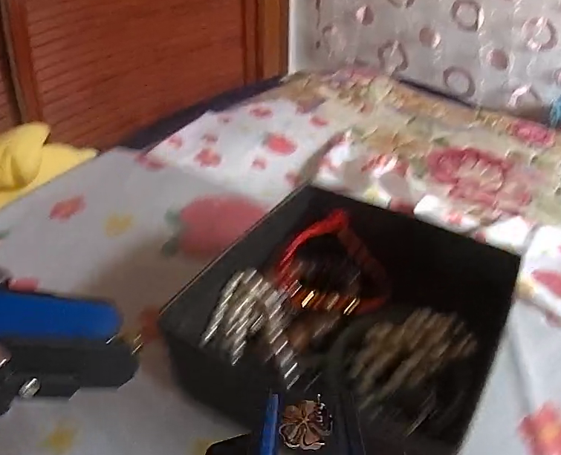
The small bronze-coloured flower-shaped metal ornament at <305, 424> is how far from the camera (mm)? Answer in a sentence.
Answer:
Seen from the camera, the small bronze-coloured flower-shaped metal ornament at <305, 424> lies at a depth of 113 mm.
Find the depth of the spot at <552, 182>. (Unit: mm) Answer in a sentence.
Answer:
In camera coordinates, the spot at <552, 182> has a depth of 935 mm.
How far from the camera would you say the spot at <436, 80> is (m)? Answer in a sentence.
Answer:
The estimated depth of the spot at <436, 80> from the camera is 1.917 m.
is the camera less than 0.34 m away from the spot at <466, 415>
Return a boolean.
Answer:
true
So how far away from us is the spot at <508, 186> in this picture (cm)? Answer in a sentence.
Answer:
The depth of the spot at <508, 186> is 92.3 cm.
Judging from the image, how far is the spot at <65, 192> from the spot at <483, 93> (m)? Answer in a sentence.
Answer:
The distance separating the spot at <65, 192> and the spot at <483, 93> is roughly 1.873 m.
